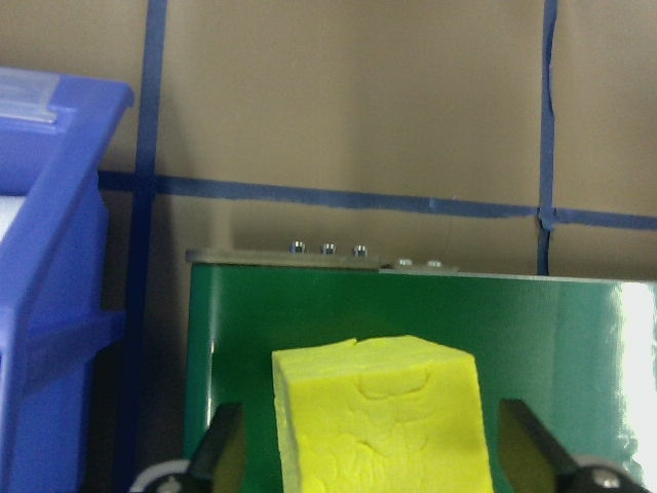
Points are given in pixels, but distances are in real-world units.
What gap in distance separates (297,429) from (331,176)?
166 mm

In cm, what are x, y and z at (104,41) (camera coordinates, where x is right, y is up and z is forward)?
(-12.2, 11.0, 25.4)

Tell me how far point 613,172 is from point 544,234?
0.07 metres

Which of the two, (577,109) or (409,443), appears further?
(577,109)

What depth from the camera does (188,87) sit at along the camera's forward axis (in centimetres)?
26.1

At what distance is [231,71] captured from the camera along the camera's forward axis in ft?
0.88

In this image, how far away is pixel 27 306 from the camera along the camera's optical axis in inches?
4.76

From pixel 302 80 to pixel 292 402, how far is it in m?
0.20

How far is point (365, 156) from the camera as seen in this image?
28.0cm

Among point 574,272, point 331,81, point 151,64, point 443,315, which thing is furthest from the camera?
point 574,272

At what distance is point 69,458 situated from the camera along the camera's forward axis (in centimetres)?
20.6

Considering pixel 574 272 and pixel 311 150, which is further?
pixel 574 272

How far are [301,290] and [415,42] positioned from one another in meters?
0.18

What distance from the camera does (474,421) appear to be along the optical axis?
15.1 centimetres

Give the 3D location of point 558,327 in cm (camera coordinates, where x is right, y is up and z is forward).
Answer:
(10.7, -3.8, 22.5)

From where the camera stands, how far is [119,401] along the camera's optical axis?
246 mm

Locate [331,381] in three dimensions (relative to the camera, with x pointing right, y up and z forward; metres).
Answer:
(0.000, -0.041, 0.144)

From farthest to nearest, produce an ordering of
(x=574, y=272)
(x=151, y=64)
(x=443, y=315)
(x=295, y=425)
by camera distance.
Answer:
1. (x=574, y=272)
2. (x=151, y=64)
3. (x=443, y=315)
4. (x=295, y=425)

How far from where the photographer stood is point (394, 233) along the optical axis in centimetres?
28.2

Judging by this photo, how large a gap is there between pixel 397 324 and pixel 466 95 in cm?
16.5

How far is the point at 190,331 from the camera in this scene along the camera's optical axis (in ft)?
0.63

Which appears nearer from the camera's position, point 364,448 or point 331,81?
point 364,448

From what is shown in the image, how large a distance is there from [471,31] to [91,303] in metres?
0.27
